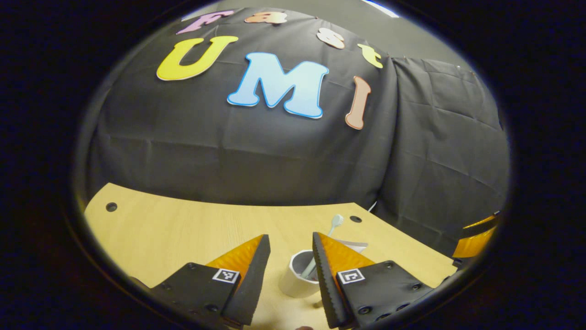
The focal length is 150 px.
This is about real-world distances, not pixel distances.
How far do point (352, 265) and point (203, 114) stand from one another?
2.090ft

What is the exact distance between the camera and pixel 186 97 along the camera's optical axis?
405mm

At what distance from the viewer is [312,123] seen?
2.098ft

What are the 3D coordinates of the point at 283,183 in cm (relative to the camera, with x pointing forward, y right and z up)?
(66.5, -4.2, -7.3)

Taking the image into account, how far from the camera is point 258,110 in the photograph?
1.789 ft

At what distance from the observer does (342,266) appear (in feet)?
0.25

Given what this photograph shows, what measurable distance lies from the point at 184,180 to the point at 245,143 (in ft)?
1.04

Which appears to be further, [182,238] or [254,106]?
[254,106]

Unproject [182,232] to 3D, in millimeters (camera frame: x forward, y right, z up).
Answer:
(258, -276, -179)

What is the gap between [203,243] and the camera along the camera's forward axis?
0.827 ft

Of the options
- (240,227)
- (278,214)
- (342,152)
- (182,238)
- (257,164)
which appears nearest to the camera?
(182,238)

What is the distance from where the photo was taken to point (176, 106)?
0.40 m

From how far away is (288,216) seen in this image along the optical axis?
48.6cm

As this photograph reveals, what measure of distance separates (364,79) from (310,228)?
0.93 meters

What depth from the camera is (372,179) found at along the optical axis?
88.3 centimetres

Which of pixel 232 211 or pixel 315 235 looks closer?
pixel 315 235

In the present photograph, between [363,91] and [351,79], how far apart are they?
10.7 centimetres
